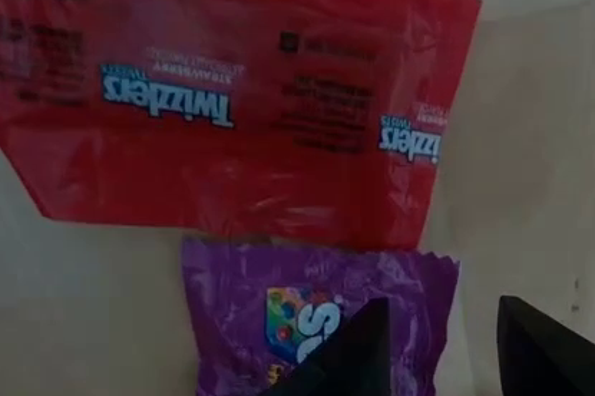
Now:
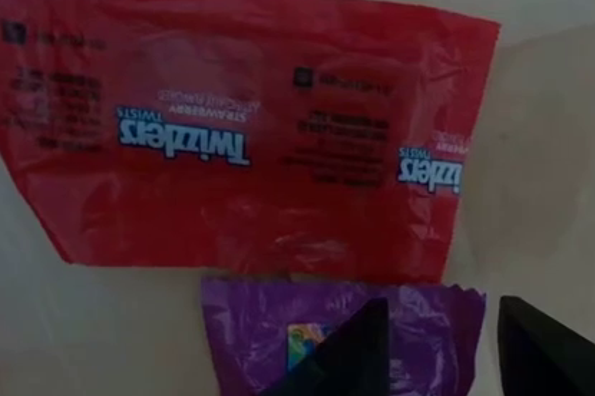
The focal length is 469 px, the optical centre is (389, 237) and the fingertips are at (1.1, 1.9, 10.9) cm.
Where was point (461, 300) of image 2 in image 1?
[435, 268]
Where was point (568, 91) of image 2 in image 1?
[543, 69]
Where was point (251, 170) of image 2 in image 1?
[235, 132]
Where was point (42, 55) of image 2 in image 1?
[23, 5]
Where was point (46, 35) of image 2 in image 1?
out of view
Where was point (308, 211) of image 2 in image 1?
[290, 175]
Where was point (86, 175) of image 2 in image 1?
[68, 131]
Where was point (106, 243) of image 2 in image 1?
[87, 200]
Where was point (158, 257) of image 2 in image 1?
[139, 216]
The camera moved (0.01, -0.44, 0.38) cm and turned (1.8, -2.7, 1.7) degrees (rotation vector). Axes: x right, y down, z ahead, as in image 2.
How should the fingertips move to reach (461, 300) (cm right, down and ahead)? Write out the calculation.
Same point in image 1: (435, 268)
Lens distortion: small
Without the rotation = (435, 268) rotated by (-1.8, 2.7, -1.7) degrees = (459, 281)
Shift in y = 281 - 300 = -19 px
Pixels from centre = 281 - 237 = 44 px
Depth = (focal length * move down - pixels from centre * move ahead) / shift = (469 * (-0.44) - 44 * 0.38) / (-19) = (-206.36 - 16.72) / (-19) = -223.08 / (-19) = 11.7 cm
Right of the camera = (x - centre x) * depth / focal length = (461 - 389) * 11.7 / 469 = 1.8 cm
Down from the camera = (y - centre y) * depth / focal length = (300 - 237) * 11.7 / 469 = 1.6 cm
From the fingertips = (right, down, depth) - fingertips = (1.8, 1.6, 11.7) - (1.1, 1.9, 10.9) = (0.7, -0.3, 0.8) cm
Would the fingertips close on that exact spot? maybe
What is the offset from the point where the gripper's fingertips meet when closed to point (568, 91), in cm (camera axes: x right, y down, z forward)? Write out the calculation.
Same point in image 1: (543, 69)
Lens distortion: small
Without the rotation = (543, 69) rotated by (-1.8, 2.7, -1.7) degrees = (561, 78)
Shift in y = 78 - 91 = -13 px
Pixels from centre = 78 - 237 = -159 px
Depth = (focal length * move down - pixels from centre * move ahead) / shift = (469 * (-0.44) - (-159) * 0.38) / (-13) = (-206.36 - (-60.42)) / (-13) = -145.94 / (-13) = 11.2 cm
Right of the camera = (x - centre x) * depth / focal length = (568 - 389) * 11.2 / 469 = 4.3 cm
Down from the camera = (y - centre y) * depth / focal length = (91 - 237) * 11.2 / 469 = -3.5 cm
From the fingertips = (right, down, depth) - fingertips = (4.3, -3.5, 11.2) - (1.1, 1.9, 10.9) = (3.2, -5.4, 0.3) cm
Would the fingertips close on that exact spot? no
